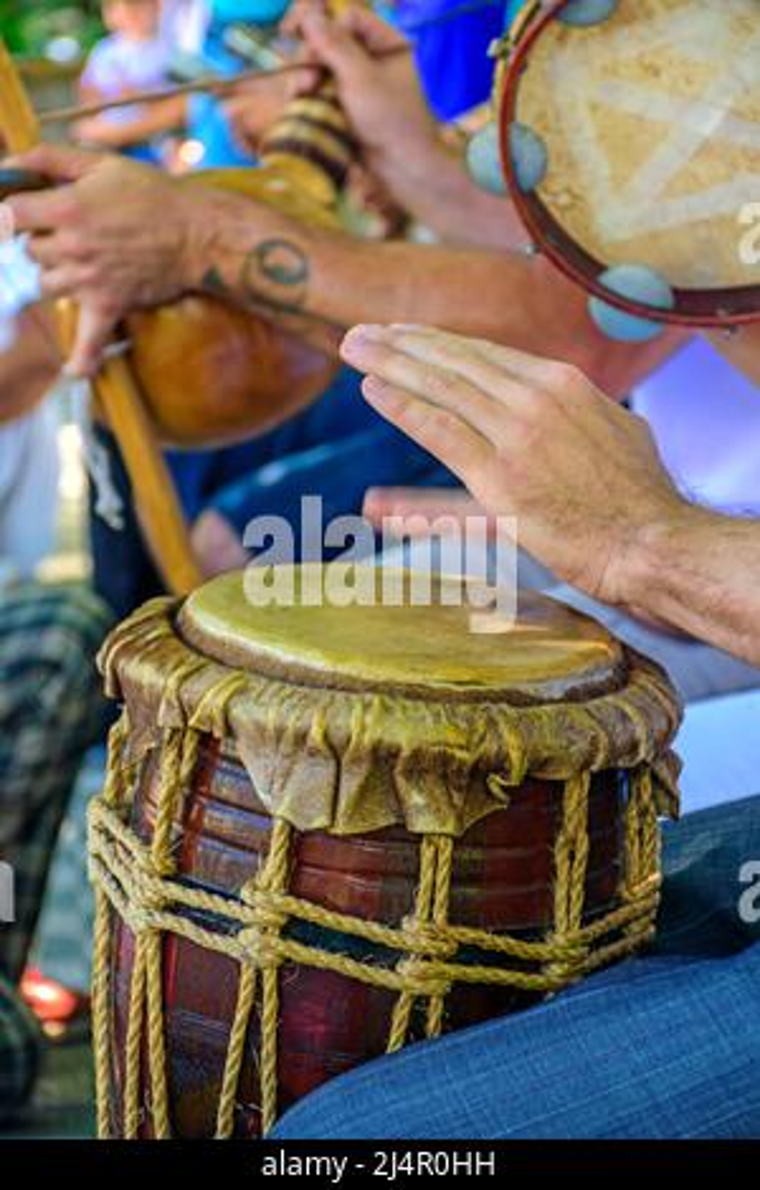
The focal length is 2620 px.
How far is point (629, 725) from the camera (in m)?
1.337
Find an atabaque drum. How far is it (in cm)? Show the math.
Location: (355, 836)
Edge pixels: (97, 988), (649, 664)
Size in the image = sqrt((649 - 97)^2 + (988 - 664)^2) = 640 px
Physical size ≈ 32.7 cm
Depth = focal length * physical size / size in the image = 2620 * 32.7 / 640 = 133.9 cm
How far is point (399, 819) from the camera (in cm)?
130.2
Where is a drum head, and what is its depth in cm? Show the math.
Location: (404, 644)
Edge pixels: (181, 624), (621, 664)
Size in the image = sqrt((621 - 181)^2 + (664 - 624)^2) = 442 px
Physical size ≈ 23.2 cm
Depth = focal length * physical size / size in the image = 2620 * 23.2 / 442 = 137.5 cm
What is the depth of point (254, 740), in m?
1.306
